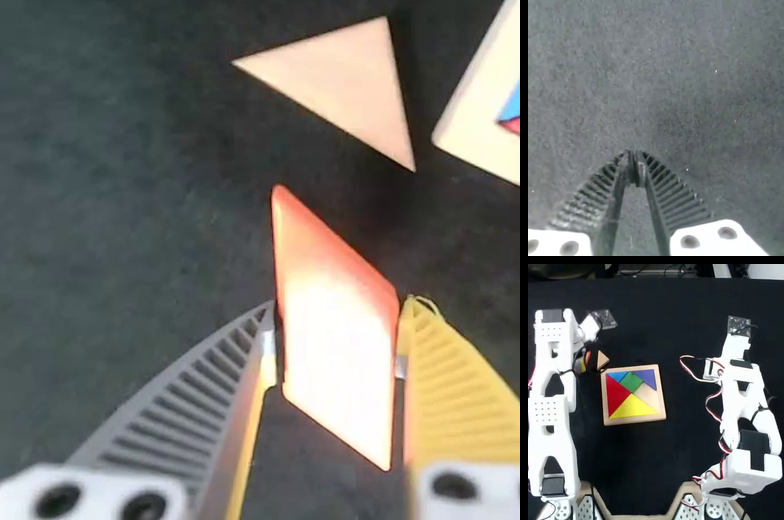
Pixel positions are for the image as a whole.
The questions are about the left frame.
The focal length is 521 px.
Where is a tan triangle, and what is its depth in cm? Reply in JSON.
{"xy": [342, 77], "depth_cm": 11.8}
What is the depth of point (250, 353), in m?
0.107
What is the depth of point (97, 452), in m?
0.080
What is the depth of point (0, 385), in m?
0.168
